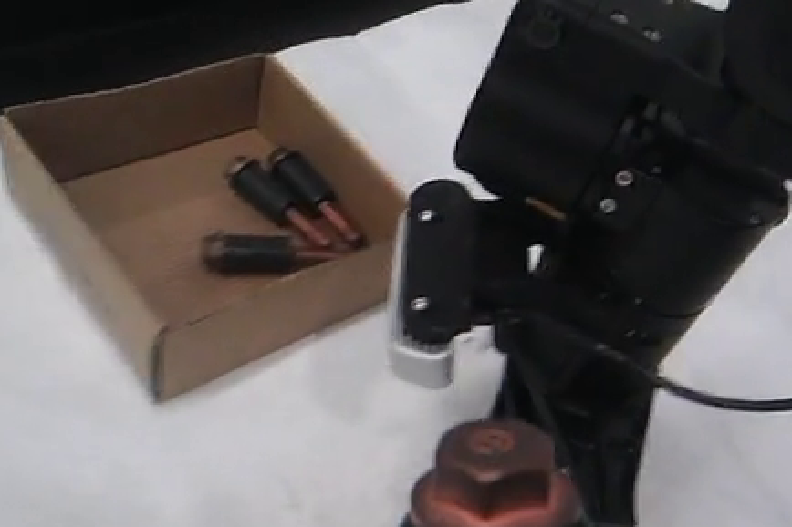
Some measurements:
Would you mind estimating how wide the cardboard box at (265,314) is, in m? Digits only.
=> 0.163
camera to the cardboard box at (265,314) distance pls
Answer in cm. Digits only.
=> 42.5
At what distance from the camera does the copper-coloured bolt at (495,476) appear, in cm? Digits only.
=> 10.1
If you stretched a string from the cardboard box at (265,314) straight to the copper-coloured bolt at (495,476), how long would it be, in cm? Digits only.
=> 34.1
